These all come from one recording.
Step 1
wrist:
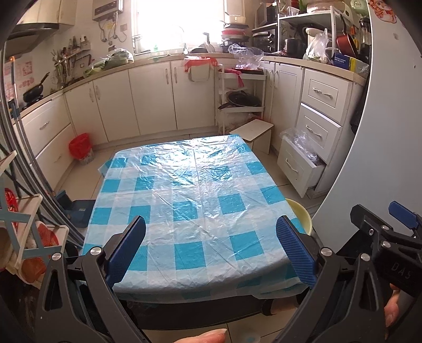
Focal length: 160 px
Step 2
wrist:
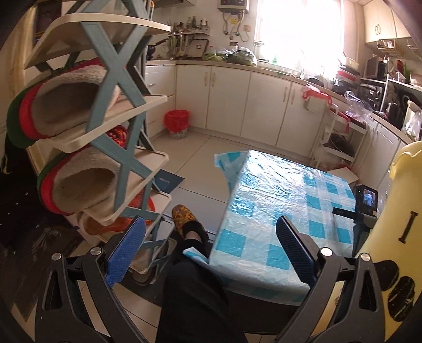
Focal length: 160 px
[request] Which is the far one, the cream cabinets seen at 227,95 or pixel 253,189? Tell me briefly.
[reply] Probably the cream cabinets seen at 227,95.
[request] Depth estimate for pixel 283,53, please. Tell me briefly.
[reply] Somewhere near 134.1 cm.
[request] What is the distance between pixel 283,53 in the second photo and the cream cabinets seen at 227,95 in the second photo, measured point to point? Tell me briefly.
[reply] approx 93.5 cm
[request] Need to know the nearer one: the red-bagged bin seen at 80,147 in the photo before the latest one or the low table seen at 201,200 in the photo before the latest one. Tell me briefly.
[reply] The low table, it seems.
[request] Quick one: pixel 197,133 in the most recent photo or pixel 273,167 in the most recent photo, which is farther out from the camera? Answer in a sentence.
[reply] The more distant is pixel 197,133 in the most recent photo.
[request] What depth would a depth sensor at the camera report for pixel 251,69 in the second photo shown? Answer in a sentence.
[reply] I'd estimate 116.6 cm.
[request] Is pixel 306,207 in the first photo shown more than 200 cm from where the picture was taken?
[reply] nope
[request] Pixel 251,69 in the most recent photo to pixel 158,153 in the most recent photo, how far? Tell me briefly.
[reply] roughly 121.3 cm
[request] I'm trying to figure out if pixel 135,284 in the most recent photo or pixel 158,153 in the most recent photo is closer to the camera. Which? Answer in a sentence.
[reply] I'd say pixel 158,153 in the most recent photo.
